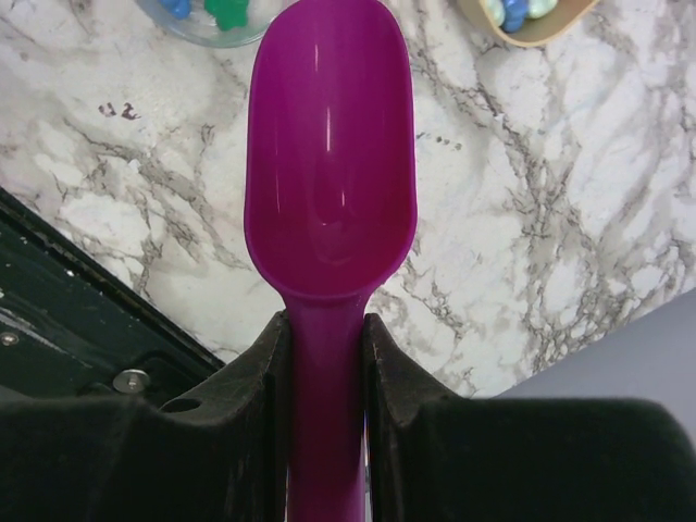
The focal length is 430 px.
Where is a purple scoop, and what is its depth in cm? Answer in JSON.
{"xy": [330, 207], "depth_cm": 15.5}
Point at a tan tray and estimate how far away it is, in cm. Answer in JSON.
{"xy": [542, 29], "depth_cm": 26.0}
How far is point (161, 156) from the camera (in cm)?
27.7
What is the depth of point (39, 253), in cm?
29.4
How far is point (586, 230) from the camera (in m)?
0.428
